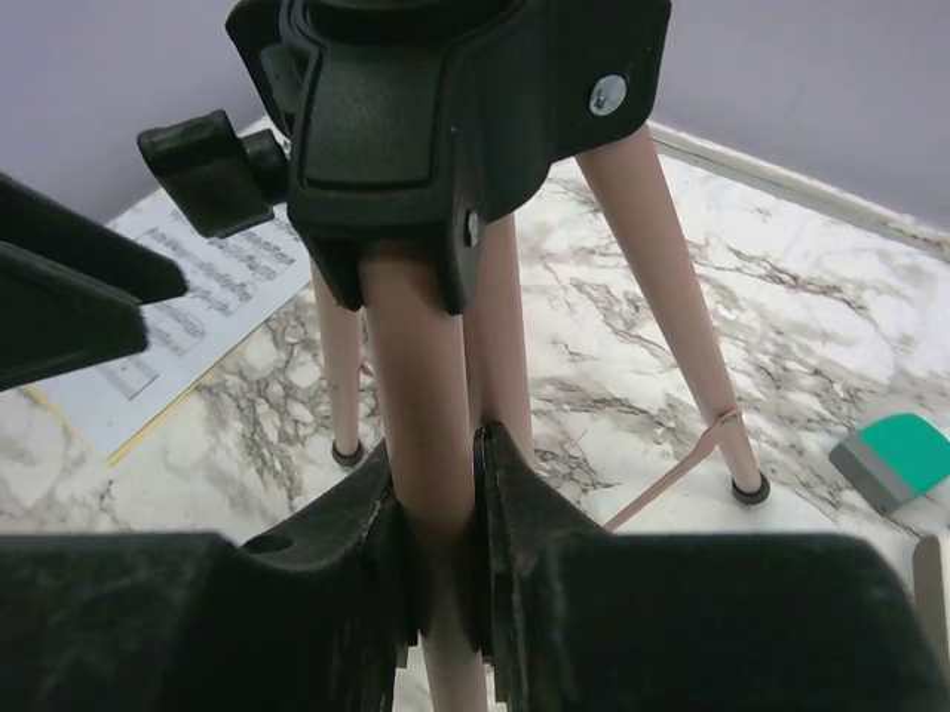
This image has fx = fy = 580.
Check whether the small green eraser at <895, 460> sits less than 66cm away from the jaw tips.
Yep.
